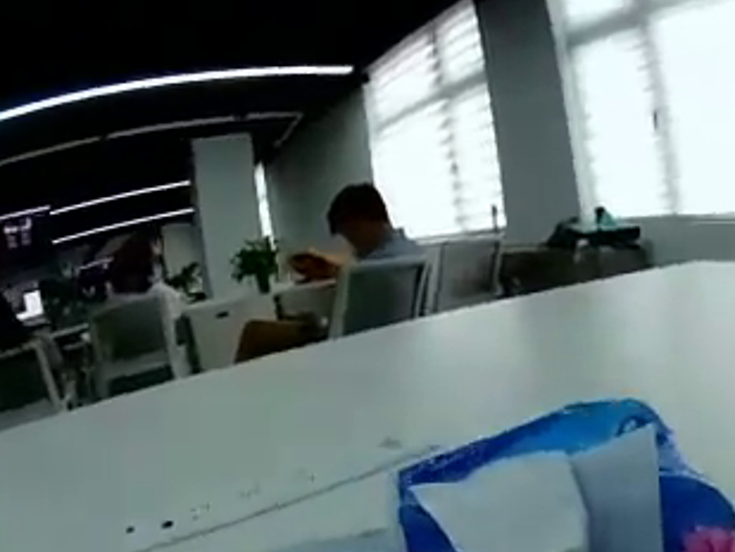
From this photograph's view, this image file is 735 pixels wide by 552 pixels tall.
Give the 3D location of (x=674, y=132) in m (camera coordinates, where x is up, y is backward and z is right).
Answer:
(0.795, -2.125, 1.479)

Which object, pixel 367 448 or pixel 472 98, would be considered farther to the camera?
pixel 472 98

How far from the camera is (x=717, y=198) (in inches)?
76.46

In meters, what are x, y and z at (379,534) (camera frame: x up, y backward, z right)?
(-0.139, -0.248, 0.003)

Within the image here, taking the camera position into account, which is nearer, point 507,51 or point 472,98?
point 507,51

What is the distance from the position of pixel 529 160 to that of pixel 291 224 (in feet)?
12.125

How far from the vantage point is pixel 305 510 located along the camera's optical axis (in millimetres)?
329

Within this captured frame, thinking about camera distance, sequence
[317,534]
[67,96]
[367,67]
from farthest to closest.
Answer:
[367,67], [67,96], [317,534]

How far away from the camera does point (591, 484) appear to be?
0.507 feet

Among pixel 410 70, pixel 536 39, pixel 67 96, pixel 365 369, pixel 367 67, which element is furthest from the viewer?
pixel 367 67

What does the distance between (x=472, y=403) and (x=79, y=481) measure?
43.9 centimetres

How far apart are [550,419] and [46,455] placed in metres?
0.663

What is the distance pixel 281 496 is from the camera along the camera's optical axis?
1.172ft

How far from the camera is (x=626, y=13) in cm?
226.2

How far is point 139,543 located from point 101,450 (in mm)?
293

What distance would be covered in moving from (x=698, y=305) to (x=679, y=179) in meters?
1.686

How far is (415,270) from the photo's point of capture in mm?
1980

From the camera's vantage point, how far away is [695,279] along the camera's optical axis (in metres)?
1.157

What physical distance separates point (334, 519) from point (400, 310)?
1.638 meters

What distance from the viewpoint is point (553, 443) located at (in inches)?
7.04

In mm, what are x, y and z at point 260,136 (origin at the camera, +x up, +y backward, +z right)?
(1825, -6318, -1426)

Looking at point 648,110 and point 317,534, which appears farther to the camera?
point 648,110

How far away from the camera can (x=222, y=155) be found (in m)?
5.844
